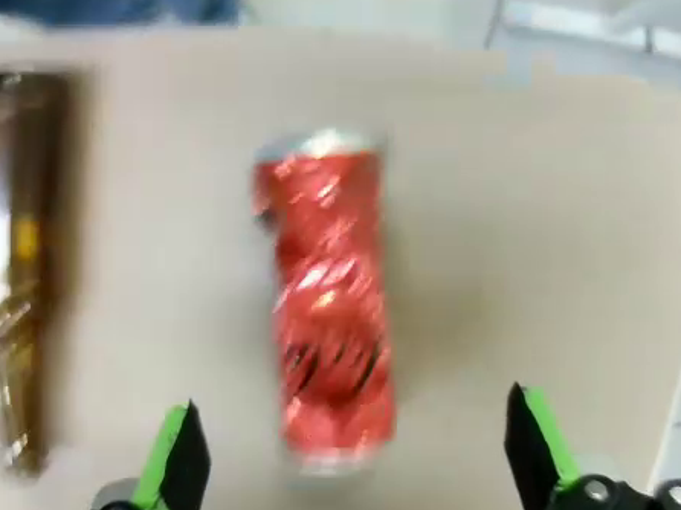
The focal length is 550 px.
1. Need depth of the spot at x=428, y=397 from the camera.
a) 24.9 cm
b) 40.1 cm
a)
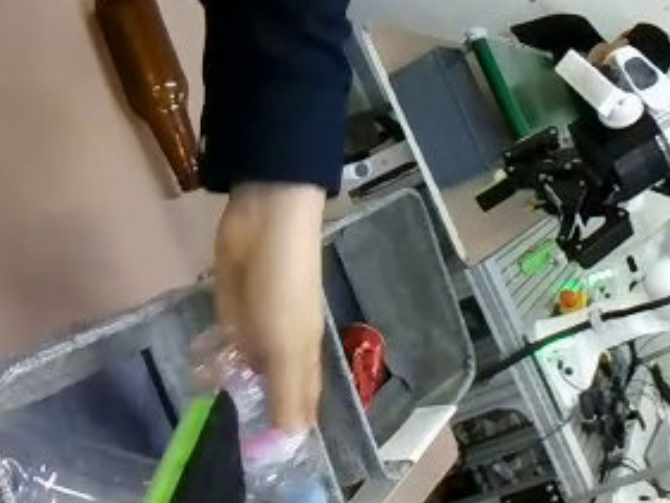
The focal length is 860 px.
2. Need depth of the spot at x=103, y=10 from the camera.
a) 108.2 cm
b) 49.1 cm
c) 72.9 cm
c)
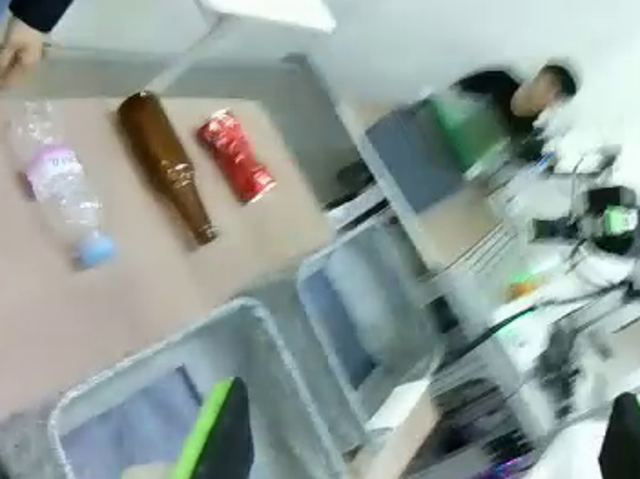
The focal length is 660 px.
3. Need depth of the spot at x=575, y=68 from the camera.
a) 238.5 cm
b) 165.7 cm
a)
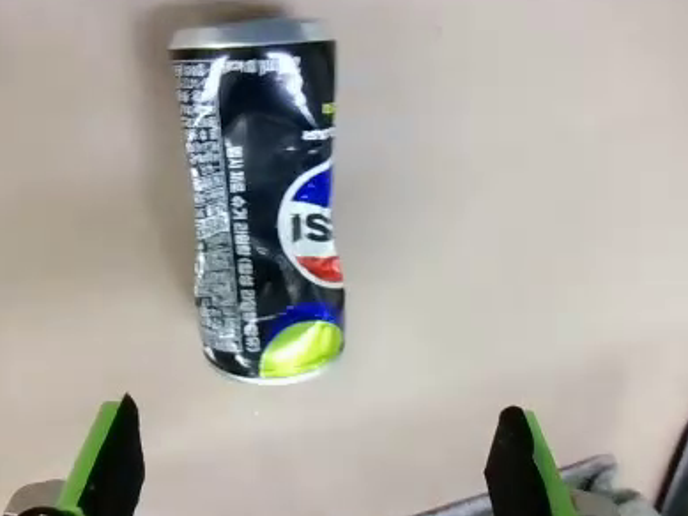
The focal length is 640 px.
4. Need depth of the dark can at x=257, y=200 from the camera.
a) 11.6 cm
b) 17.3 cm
b)
